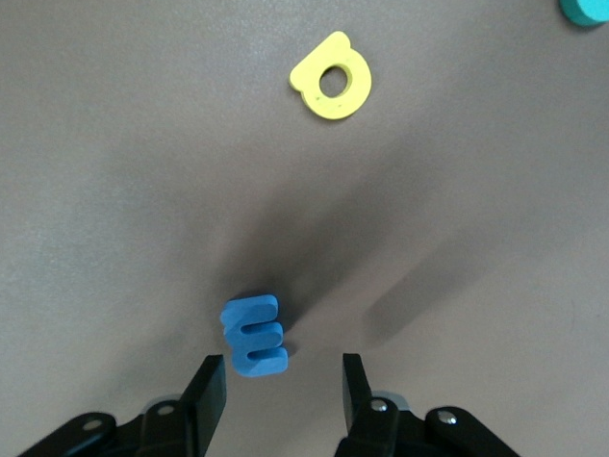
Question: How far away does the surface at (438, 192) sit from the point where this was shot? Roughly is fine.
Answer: I'd say 152 millimetres.

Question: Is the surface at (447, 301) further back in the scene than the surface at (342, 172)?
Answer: yes

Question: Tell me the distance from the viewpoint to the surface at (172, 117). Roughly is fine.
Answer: 135 millimetres or so.

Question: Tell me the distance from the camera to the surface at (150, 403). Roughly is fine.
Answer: Maybe 172 millimetres.

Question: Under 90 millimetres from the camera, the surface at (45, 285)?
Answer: no

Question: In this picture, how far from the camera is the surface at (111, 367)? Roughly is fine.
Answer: Roughly 165 millimetres from the viewpoint.

